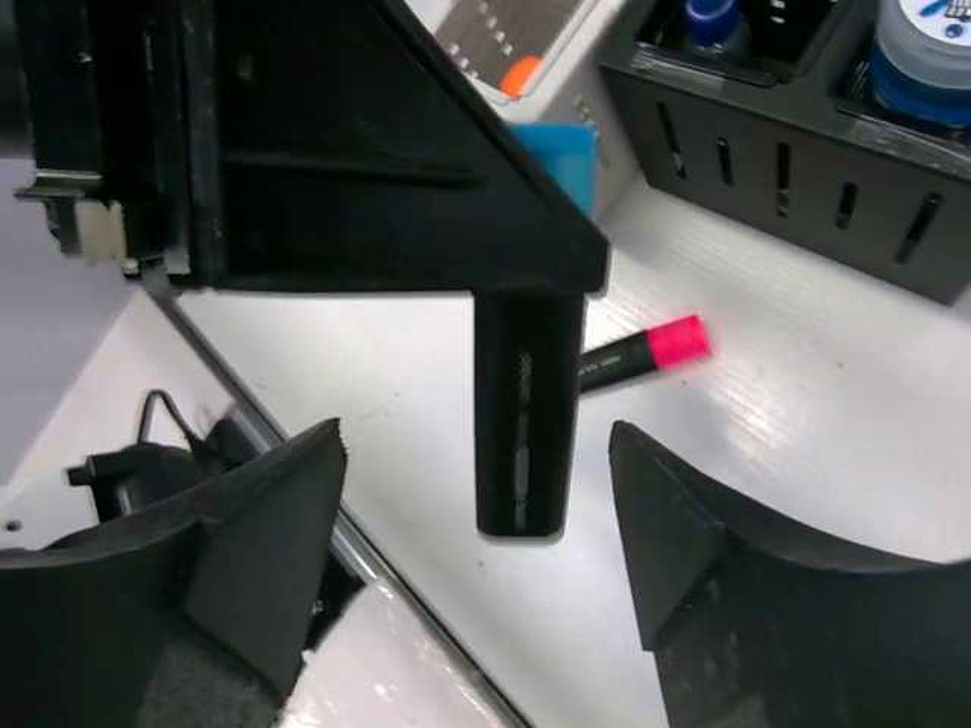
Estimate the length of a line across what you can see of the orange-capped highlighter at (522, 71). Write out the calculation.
Real size: about 2.6 cm
Edge pixels: (506, 95), (533, 55)
Size in the image = sqrt((533 - 506)^2 + (95 - 55)^2) = 48 px
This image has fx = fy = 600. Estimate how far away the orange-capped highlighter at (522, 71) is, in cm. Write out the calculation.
Distance = focal length * real size / size in the image = 600 * 2.6 / 48 = 32.5 cm
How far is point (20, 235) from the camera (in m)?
0.502
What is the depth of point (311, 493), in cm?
12.4
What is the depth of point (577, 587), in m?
0.366
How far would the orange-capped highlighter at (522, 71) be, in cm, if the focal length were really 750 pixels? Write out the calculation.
Distance = focal length * real size / size in the image = 750 * 2.6 / 48 = 40.6 cm
